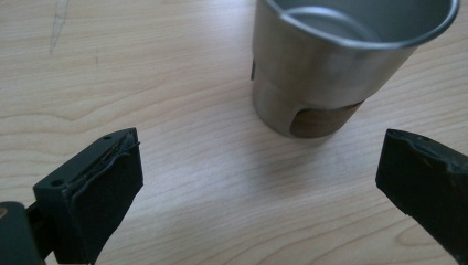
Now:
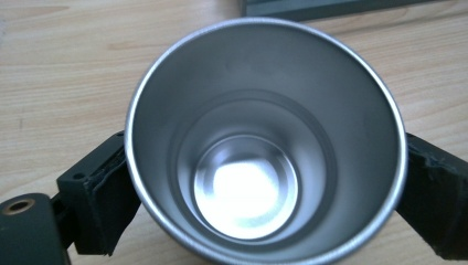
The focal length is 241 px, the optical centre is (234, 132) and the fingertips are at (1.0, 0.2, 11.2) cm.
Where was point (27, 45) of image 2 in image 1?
[90, 3]
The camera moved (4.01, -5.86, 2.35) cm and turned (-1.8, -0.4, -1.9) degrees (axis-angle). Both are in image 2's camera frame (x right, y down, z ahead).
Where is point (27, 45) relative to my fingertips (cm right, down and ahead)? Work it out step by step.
In image 1: (90, 3)
Lens distortion: small
Without the rotation = (90, 3) rotated by (1.8, 0.4, 1.9) degrees = (94, -11)
Disparity in x = 94 - 27 = 67 px
Pixels from centre = 94 - 234 = -140 px
Depth = (focal length * move right - pixels from centre * move ahead) / disparity = (241 * 4.01 - (-140) * 2.35) / 67 = (966.41 - (-329)) / 67 = 1295.41 / 67 = 19.3 cm
Right of the camera ≈ -16.8 cm
Down from the camera ≈ -7.1 cm
Offset = (right, down, depth) - fingertips = (-16.8, -7.1, 19.3) - (1.0, 0.2, 11.2) = (-17.8, -7.3, 8.1) cm
Between the fingers? no
